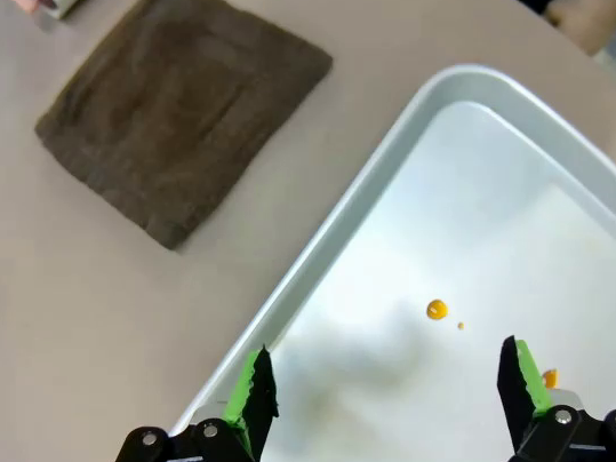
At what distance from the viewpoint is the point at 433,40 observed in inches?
10.60

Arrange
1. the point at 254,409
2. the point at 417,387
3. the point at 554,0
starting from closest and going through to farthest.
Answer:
the point at 254,409 < the point at 417,387 < the point at 554,0

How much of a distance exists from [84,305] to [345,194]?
0.181 meters

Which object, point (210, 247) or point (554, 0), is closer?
point (210, 247)

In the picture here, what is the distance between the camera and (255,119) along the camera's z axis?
0.253m

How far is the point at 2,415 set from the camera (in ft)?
0.756

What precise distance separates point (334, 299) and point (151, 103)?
0.564ft

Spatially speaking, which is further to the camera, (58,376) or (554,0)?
(554,0)

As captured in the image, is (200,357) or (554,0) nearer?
(200,357)

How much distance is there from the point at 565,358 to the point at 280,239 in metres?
0.205

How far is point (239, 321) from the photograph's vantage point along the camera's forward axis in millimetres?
241

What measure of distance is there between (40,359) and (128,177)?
0.142 m

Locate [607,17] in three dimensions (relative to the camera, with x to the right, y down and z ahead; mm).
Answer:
(311, -221, 310)

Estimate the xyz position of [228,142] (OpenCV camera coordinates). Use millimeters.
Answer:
(-49, -54, 249)

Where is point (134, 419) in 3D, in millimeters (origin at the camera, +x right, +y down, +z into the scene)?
(-110, 120, 232)

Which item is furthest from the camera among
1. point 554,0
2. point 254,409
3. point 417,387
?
point 554,0

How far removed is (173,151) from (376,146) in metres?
0.127

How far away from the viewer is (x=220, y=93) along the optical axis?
256 mm

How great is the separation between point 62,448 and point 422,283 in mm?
269

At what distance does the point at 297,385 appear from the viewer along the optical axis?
0.769ft

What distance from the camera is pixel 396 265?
24.5 centimetres

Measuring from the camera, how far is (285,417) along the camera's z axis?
0.231 metres

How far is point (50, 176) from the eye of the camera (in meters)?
0.257
